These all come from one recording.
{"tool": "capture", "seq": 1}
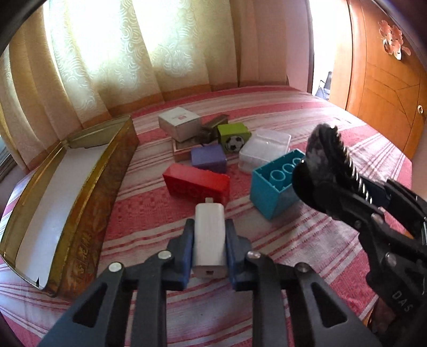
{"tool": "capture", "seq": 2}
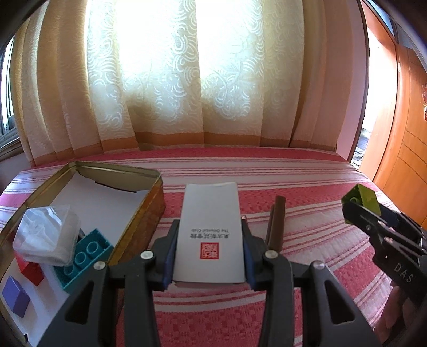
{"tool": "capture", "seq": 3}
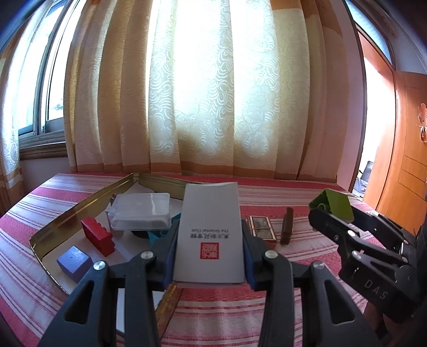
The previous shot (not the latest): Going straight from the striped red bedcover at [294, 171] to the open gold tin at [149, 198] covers 307 mm.
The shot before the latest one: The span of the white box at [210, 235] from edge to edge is 40 mm.
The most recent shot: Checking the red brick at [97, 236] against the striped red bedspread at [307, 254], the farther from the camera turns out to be the striped red bedspread.
